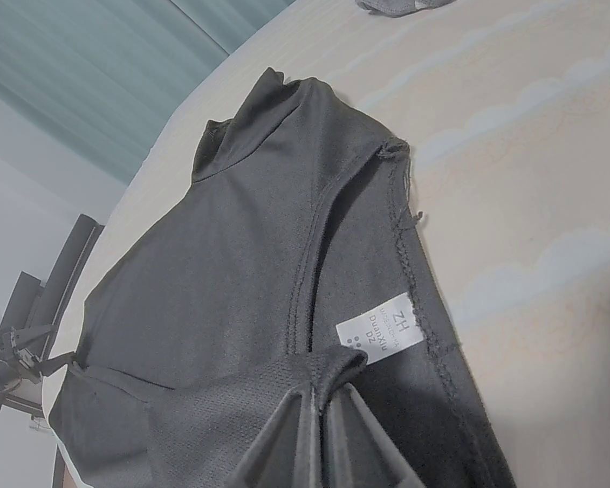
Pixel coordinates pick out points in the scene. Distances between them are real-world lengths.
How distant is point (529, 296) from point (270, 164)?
19.2cm

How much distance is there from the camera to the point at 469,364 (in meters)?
0.08

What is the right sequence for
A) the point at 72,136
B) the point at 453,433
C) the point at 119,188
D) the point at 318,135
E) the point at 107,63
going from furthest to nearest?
the point at 119,188, the point at 72,136, the point at 107,63, the point at 318,135, the point at 453,433

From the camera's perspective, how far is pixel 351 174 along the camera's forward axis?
140mm

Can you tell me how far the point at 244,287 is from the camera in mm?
159

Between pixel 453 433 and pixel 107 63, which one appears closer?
pixel 453 433

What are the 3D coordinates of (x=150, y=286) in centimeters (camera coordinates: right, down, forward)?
(-15.5, 4.2, 25.8)

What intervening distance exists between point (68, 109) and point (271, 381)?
262.5 centimetres

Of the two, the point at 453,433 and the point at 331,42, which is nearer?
the point at 453,433

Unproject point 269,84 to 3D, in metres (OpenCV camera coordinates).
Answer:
(-0.037, -0.163, 0.262)

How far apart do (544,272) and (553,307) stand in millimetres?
12

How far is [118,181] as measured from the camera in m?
2.31

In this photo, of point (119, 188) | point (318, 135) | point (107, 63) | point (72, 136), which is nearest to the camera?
point (318, 135)

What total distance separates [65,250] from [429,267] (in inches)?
97.70

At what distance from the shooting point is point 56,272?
1656 millimetres

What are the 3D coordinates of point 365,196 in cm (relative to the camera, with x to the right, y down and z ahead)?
(3.0, -2.4, 13.6)

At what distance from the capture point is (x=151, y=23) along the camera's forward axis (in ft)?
3.93

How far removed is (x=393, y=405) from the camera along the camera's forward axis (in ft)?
0.27

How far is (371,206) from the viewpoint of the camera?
131 millimetres

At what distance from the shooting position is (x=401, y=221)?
0.383 ft

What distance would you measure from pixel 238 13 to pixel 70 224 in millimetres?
1979

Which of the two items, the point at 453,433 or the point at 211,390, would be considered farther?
the point at 211,390

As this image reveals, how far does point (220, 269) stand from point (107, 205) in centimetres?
263.8
